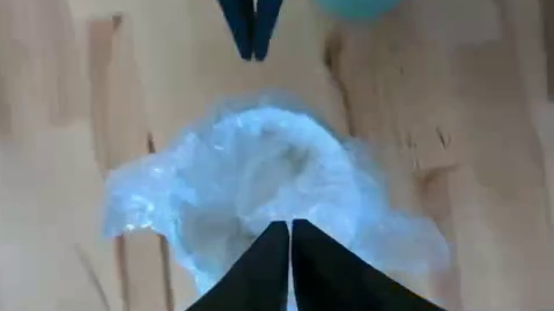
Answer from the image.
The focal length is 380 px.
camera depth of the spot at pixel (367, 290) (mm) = 65
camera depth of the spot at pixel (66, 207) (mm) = 272
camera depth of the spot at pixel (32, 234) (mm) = 270
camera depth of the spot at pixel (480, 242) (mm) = 267
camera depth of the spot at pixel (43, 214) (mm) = 271
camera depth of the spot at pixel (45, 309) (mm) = 265
